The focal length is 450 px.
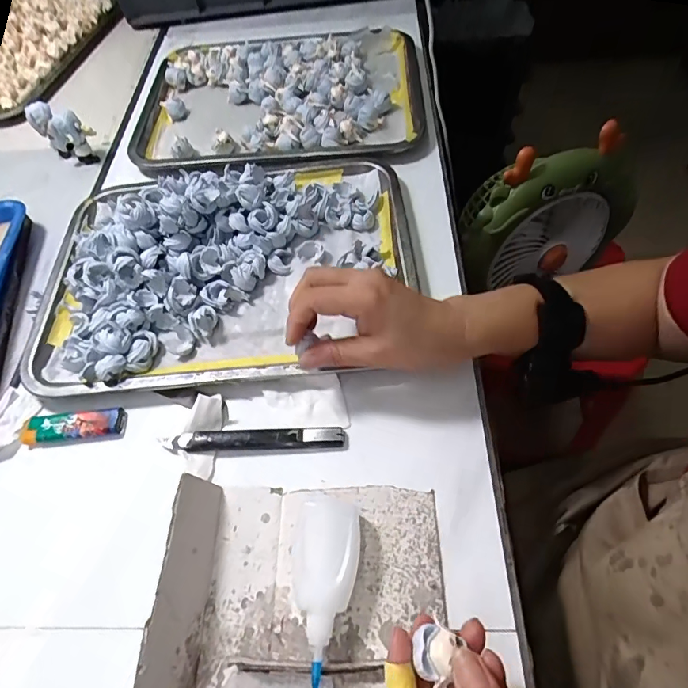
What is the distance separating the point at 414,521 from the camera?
0.310m

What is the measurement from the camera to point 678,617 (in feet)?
0.689

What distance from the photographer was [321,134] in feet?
1.590

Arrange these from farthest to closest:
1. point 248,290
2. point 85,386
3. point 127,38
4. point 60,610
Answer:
point 127,38, point 248,290, point 85,386, point 60,610

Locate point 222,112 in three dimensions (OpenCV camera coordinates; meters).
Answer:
(-0.148, -0.281, 0.549)

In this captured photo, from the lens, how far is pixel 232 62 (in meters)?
0.565

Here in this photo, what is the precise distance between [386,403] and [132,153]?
39.3 centimetres

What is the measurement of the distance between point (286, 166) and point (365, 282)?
227 millimetres

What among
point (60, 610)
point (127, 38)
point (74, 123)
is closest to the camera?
point (60, 610)

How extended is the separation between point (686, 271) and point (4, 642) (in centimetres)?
51.5

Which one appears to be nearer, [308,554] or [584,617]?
[308,554]

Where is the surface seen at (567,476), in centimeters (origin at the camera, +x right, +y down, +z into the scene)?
(20.2, 12.0, 40.9)

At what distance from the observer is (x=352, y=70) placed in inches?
20.13

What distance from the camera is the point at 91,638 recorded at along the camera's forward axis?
0.288 meters

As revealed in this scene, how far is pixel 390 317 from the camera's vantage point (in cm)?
30.7

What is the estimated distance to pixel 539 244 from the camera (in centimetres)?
52.3

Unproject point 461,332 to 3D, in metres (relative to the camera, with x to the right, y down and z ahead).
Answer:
(0.084, -0.008, 0.323)

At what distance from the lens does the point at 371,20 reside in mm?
536

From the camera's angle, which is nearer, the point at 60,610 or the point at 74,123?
the point at 60,610

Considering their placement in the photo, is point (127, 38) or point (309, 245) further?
point (127, 38)

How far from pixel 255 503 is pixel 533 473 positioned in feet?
0.842

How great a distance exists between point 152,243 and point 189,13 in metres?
0.465

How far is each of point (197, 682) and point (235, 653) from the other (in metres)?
0.025
